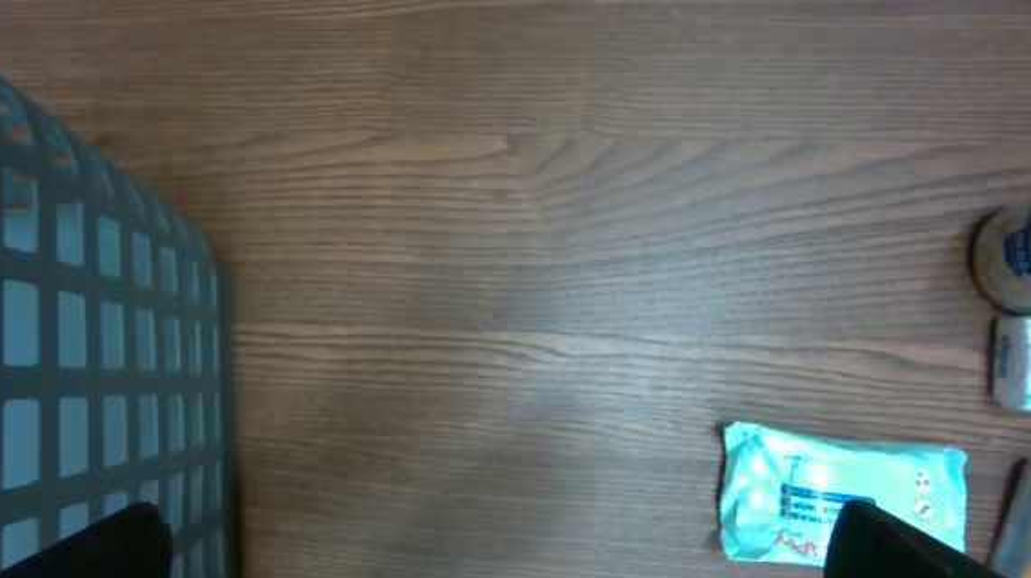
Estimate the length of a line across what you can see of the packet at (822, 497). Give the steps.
True span ~ 12.7 cm
Edge pixels: (722, 490), (965, 507)
Apparent span = sqrt((965 - 722)**2 + (507 - 490)**2) = 244 px
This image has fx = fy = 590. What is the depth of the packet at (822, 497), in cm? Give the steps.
Depth = focal length * true span / apparent span = 590 * 12.7 / 244 = 30.7 cm
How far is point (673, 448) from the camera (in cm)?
34.4
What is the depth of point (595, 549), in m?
0.342
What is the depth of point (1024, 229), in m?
0.301
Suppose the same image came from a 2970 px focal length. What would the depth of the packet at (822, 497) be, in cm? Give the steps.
Depth = focal length * true span / apparent span = 2970 * 12.7 / 244 = 154.6 cm
